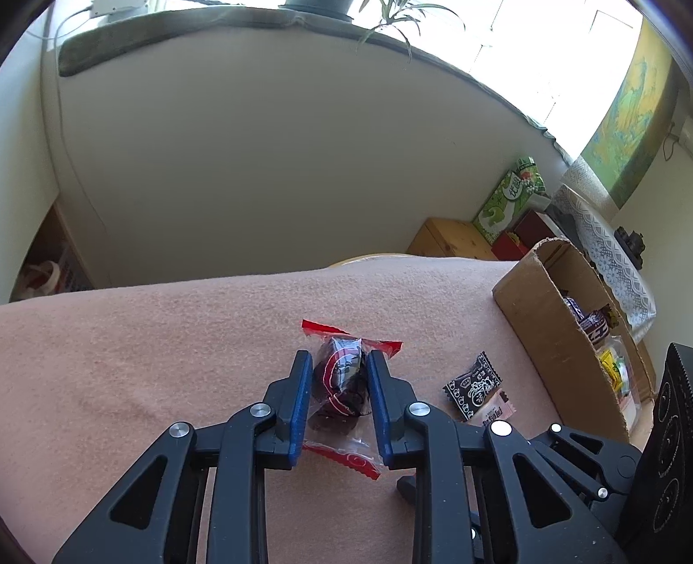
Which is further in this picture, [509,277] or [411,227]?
[411,227]

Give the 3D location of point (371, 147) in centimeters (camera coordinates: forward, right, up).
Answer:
(53.0, 5.5, 28.8)

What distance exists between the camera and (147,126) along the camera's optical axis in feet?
1.02

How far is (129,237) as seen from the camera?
45.7 centimetres

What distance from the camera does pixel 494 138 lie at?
0.59m

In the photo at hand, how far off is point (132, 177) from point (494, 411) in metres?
0.62

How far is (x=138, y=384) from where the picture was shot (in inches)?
4.04

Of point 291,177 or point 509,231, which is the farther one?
point 509,231

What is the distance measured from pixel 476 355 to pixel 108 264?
754 millimetres

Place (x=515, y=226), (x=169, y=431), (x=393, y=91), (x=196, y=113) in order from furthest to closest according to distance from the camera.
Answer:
(x=515, y=226)
(x=393, y=91)
(x=196, y=113)
(x=169, y=431)

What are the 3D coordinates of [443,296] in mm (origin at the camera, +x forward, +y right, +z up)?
(206, 77, -11)

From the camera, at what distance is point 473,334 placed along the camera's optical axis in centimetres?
19.2

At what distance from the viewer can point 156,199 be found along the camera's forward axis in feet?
1.40

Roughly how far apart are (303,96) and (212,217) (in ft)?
1.02

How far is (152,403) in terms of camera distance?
0.10 m

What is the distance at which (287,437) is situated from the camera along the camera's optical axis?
69 millimetres

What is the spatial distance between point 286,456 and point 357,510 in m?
0.08

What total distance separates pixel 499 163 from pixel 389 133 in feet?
1.36

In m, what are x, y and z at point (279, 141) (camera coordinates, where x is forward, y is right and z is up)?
(0.448, -0.124, 0.264)

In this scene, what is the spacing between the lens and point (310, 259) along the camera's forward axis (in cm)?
75.4

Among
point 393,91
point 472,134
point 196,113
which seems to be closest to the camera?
point 196,113

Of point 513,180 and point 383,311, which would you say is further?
point 513,180

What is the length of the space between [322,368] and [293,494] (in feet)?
0.22
